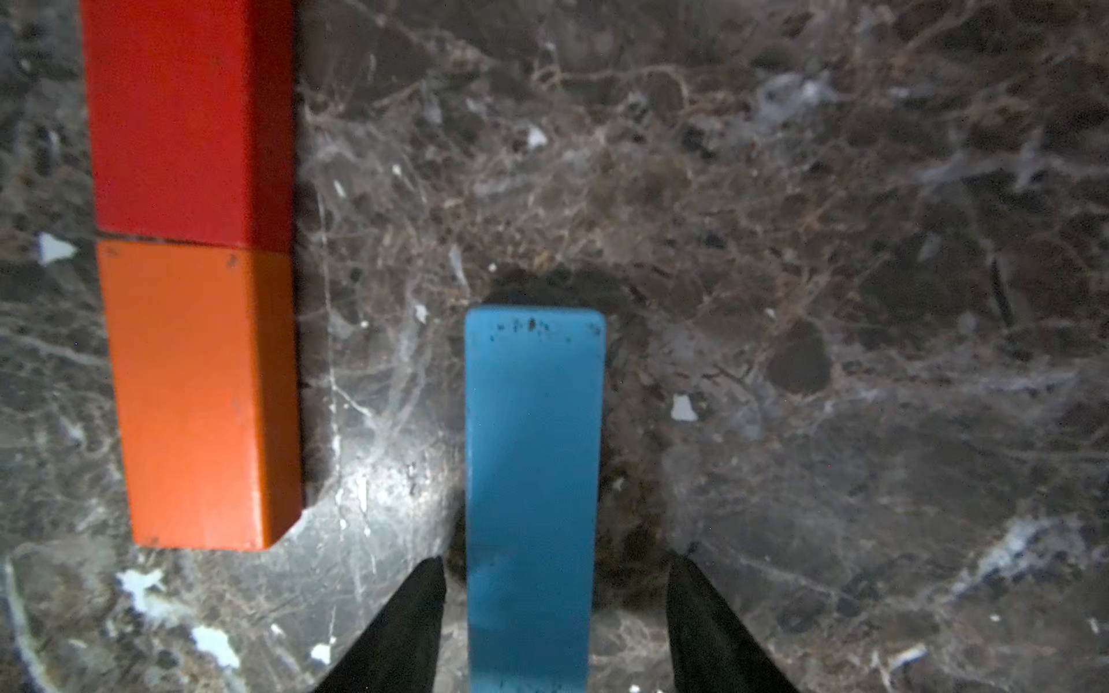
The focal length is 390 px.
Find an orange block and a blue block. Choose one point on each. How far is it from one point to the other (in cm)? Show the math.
Orange block: at (198, 306), depth: about 7.7 cm
Blue block: at (533, 350), depth: about 7.8 cm
Gap across the image: about 6.7 cm
Depth gap = 7.8 - 7.7 = 0.1 cm
Total distance = sqrt(gap across the image^2 + depth gap^2) = sqrt(6.7^2 + 0.1^2) = 6.7 cm
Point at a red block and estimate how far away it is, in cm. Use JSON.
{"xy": [186, 63], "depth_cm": 7.0}
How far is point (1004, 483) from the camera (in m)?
0.101
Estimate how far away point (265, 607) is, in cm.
10.3
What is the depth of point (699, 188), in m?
0.088
